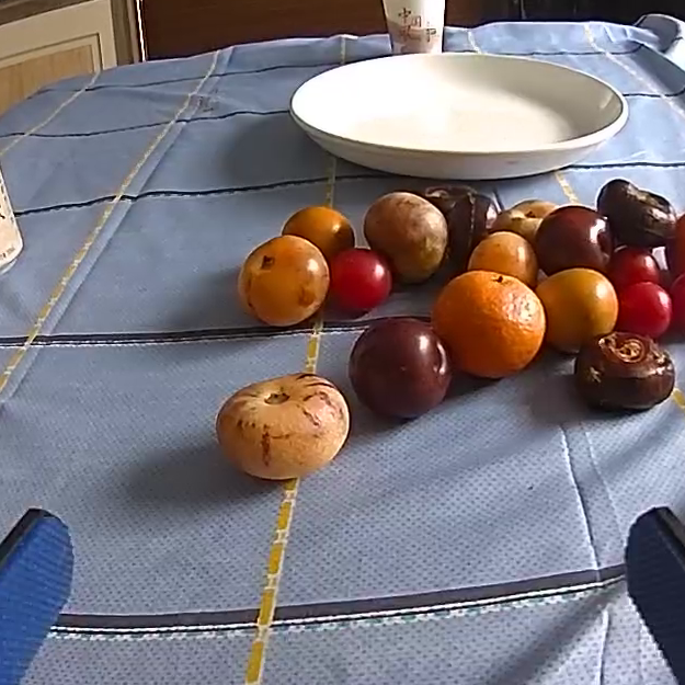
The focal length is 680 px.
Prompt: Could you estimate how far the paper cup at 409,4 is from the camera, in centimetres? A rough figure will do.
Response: Somewhere near 64 centimetres.

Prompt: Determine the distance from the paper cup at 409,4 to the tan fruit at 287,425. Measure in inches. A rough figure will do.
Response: Roughly 22 inches in a straight line.

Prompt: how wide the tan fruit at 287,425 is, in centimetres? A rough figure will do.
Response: 5 centimetres or so.

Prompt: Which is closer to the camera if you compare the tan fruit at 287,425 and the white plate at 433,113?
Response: The tan fruit is closer to the camera.

